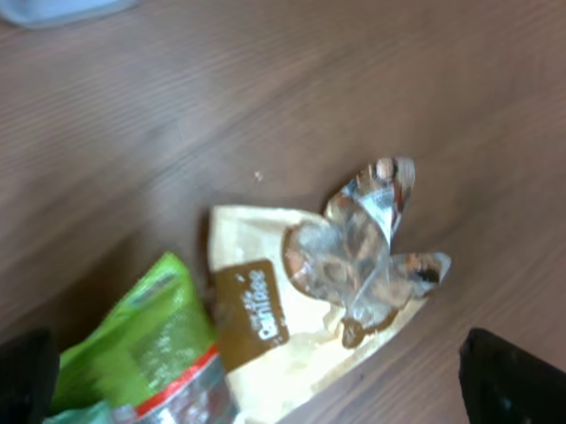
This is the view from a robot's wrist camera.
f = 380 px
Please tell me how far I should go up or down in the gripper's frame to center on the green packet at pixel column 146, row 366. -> 5.6 inches down
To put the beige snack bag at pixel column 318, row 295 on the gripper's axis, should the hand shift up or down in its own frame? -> down
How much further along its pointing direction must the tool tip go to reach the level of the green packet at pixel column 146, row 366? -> 4.8 inches
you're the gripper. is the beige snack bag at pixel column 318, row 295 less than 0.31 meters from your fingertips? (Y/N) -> Y
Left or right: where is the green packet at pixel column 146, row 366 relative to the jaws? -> left
